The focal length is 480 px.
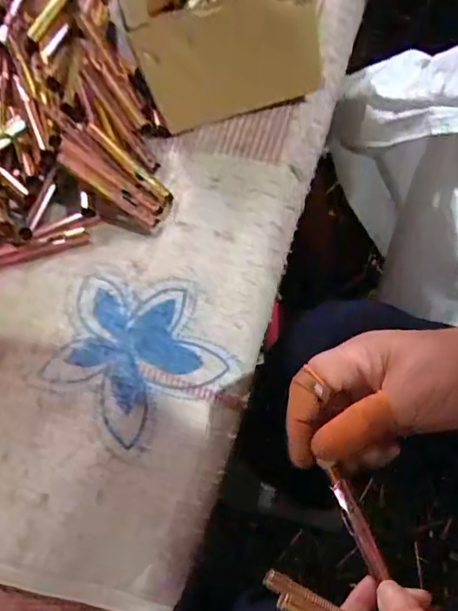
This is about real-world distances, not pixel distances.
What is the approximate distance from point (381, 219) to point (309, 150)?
20.0cm

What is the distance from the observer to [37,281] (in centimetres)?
41.1

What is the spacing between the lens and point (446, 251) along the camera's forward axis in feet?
1.583

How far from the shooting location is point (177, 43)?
42.2cm

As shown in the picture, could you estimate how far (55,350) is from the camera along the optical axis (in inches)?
14.57

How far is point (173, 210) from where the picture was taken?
426 millimetres

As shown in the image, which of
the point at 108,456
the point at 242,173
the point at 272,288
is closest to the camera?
the point at 108,456

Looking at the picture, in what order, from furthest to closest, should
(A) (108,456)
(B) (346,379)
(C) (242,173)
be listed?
(C) (242,173)
(A) (108,456)
(B) (346,379)

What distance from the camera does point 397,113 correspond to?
44.3 centimetres

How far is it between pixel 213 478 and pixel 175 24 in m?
0.299

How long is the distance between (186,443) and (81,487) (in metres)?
0.070

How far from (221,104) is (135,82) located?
6.8 cm

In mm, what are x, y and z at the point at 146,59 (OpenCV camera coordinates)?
(-46, -149, 431)

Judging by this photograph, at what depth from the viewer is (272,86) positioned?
44.9cm

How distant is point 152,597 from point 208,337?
18.0 centimetres

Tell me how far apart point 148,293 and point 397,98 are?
0.254m

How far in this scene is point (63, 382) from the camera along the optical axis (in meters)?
0.353

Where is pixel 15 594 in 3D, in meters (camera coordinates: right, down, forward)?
(-0.128, 0.174, 0.278)

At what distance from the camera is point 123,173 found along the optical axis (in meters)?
0.440

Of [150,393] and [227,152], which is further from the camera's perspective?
[227,152]

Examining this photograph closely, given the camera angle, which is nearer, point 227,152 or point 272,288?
point 272,288

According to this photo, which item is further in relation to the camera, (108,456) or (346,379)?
(108,456)

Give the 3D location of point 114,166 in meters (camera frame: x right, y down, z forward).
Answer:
(-0.076, -0.085, 0.443)
